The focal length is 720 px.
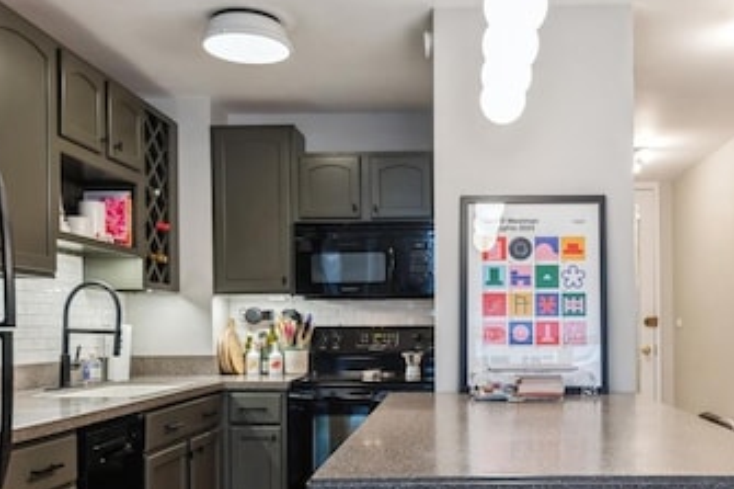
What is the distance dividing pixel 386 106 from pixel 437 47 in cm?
138

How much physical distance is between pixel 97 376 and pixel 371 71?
77.1 inches

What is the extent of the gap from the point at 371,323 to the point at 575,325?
169 cm

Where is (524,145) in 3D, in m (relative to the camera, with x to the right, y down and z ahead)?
(0.62, -0.38, 2.78)

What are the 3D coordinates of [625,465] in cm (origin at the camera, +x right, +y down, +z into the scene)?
(45, 38, 118)

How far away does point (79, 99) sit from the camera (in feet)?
10.3

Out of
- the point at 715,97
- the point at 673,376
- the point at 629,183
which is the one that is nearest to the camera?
the point at 629,183

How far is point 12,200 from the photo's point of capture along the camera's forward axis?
103 inches

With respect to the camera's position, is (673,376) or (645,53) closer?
(645,53)

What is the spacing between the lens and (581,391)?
2.55 meters

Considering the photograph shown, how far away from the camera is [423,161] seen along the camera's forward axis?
3929 millimetres

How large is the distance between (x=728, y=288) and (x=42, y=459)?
4291 millimetres

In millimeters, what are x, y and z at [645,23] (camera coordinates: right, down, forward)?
(1159, -909, 2983)

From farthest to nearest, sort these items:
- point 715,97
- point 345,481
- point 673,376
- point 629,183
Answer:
point 673,376 → point 715,97 → point 629,183 → point 345,481

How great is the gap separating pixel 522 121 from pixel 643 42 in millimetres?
856

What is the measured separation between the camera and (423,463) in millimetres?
1225

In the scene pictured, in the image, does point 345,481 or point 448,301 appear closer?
point 345,481

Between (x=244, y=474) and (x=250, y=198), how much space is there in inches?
57.3

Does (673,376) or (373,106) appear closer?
(373,106)

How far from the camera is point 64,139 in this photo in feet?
9.82

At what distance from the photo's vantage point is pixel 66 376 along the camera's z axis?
10.8 ft

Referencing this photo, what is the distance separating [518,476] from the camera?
111 cm

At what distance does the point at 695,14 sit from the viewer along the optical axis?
2.87 m
